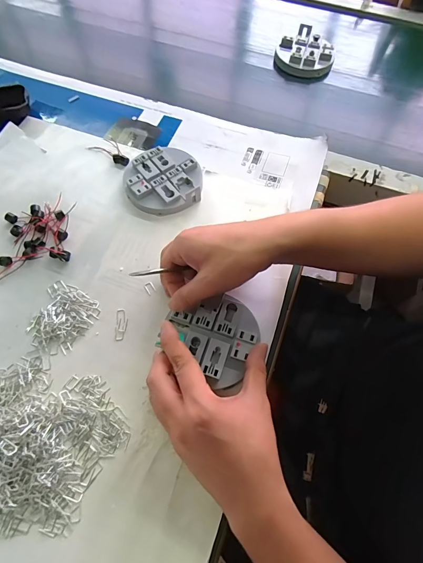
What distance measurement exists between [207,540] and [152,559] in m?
0.048

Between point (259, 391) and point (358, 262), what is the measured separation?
166mm

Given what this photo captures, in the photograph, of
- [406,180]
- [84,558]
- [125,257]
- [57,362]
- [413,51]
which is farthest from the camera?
[413,51]

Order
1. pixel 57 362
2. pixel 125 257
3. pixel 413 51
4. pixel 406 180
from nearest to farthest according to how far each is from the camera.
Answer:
pixel 57 362
pixel 125 257
pixel 406 180
pixel 413 51

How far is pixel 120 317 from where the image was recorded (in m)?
0.354

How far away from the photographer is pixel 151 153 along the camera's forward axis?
42.4cm

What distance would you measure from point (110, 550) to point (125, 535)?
0.62 inches

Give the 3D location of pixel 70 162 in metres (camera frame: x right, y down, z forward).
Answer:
(-0.198, -0.168, 0.442)

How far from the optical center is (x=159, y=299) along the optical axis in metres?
0.362

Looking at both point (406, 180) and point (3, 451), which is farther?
point (406, 180)

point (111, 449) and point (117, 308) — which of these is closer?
point (111, 449)

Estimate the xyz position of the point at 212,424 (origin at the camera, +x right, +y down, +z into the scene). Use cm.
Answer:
(0.1, 10.9, 24.1)

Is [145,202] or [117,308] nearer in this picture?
[117,308]

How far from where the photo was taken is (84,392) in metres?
0.318

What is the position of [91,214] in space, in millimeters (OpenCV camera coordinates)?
(-154, -87, 406)

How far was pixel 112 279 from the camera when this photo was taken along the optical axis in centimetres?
37.2

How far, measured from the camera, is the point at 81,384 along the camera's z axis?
321 millimetres

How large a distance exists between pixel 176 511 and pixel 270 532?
8.8 cm

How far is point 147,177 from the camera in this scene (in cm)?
41.0

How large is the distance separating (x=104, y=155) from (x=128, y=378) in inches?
12.35

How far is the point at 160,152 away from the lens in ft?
1.396

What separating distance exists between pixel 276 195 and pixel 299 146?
0.305ft

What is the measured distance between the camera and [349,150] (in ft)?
5.003
